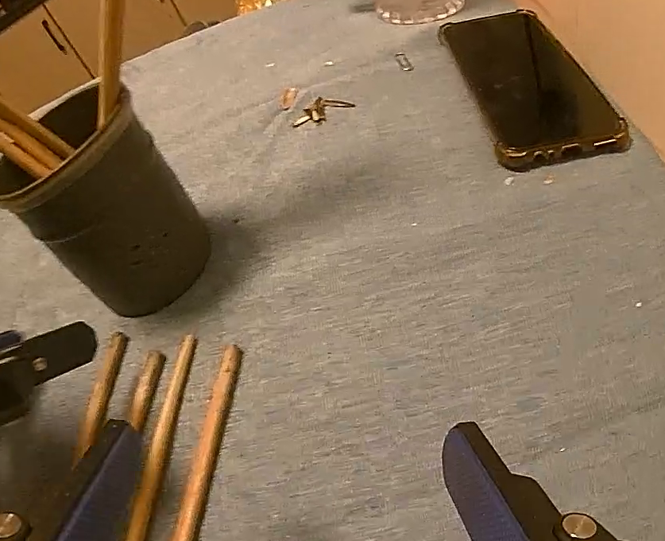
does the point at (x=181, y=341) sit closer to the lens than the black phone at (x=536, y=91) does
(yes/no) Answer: Yes.
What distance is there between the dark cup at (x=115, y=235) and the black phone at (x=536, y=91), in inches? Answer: Approx. 9.4 in.
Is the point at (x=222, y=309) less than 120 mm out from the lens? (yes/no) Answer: No.
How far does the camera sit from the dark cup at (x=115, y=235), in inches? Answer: Approx. 7.9 in.
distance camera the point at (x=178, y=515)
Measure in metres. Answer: Approx. 0.167 m.
